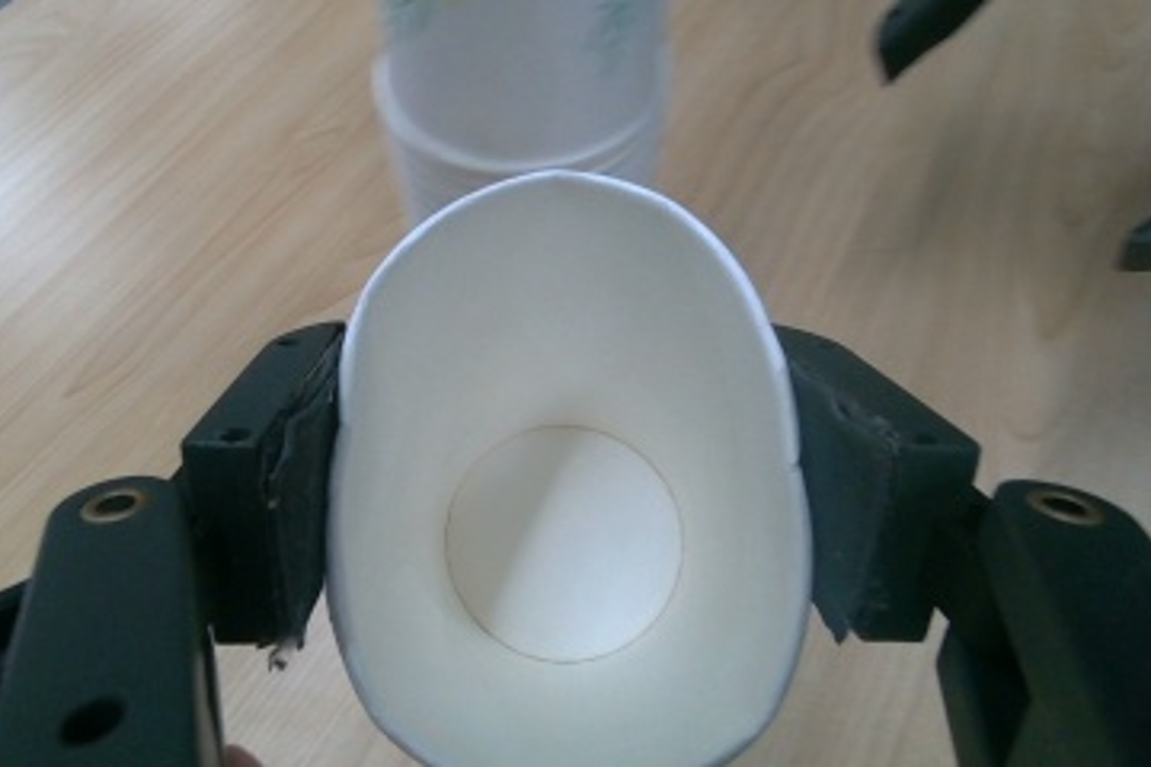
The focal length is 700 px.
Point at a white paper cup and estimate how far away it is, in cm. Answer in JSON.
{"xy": [522, 75], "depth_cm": 13.8}
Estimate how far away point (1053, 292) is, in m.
0.248
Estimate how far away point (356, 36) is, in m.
0.334
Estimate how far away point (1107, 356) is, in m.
0.235
